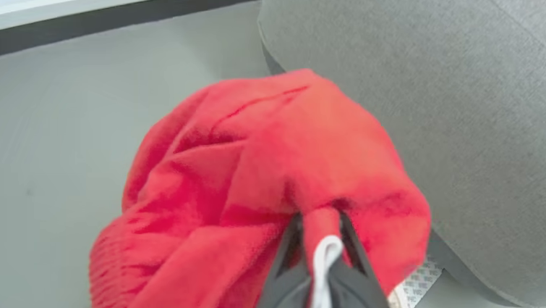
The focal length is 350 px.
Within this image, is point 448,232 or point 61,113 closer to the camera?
point 448,232

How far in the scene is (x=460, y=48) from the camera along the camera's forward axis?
0.35 meters

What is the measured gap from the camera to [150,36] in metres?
0.69

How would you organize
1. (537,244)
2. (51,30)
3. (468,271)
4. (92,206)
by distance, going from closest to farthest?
(537,244) < (468,271) < (92,206) < (51,30)

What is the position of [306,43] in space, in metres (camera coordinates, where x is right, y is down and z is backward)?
(0.043, -0.136, -0.451)

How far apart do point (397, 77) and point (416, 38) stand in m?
0.04

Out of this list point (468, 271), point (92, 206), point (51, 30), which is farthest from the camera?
point (51, 30)

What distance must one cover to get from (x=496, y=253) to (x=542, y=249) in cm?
4.5

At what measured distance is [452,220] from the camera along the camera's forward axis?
1.229 ft

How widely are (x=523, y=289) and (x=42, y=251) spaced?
1.846ft

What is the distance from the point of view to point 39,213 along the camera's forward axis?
0.47 meters

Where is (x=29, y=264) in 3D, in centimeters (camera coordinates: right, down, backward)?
(-28.7, 13.1, -42.8)

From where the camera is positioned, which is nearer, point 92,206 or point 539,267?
point 539,267

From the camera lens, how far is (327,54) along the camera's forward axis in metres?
0.43

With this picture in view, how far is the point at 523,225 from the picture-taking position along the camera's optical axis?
321 millimetres

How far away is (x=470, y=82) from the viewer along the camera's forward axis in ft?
1.11

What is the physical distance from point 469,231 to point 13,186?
22.47 inches

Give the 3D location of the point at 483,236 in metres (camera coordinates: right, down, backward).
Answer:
(0.229, 0.089, -0.354)

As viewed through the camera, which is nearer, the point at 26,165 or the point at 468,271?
the point at 468,271

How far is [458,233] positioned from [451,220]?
0.68 inches

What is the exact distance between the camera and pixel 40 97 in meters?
0.58

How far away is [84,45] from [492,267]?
0.69 metres

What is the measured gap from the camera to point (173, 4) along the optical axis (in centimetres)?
70.1
